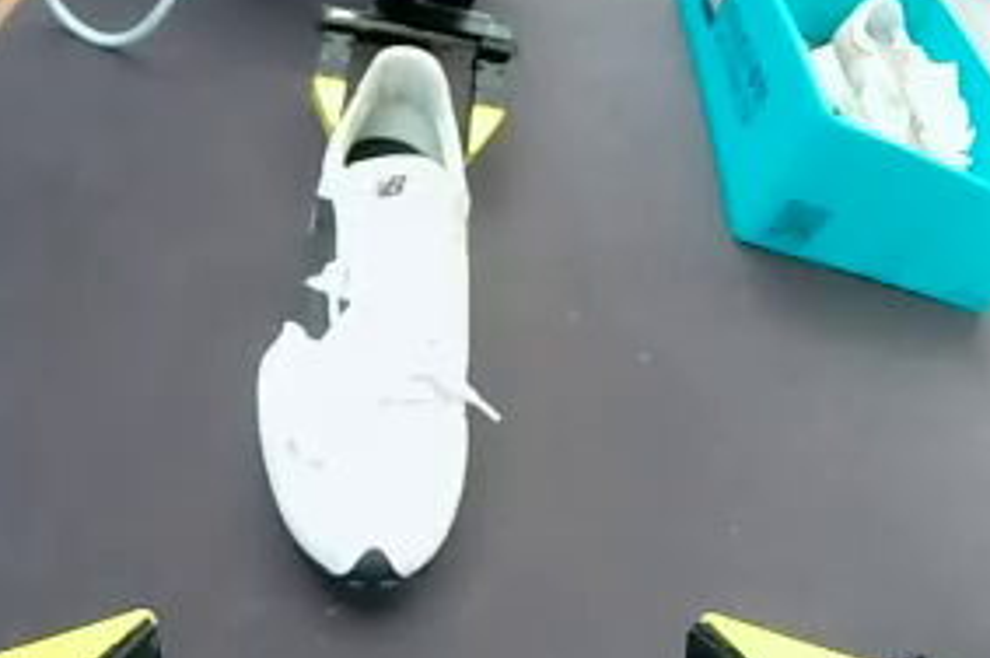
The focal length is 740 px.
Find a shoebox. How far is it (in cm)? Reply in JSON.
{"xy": [855, 201], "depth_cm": 47.3}
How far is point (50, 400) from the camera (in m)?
0.38
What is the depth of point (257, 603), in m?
0.35
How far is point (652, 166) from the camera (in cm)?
55.8
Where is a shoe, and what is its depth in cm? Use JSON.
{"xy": [365, 393], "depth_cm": 33.9}
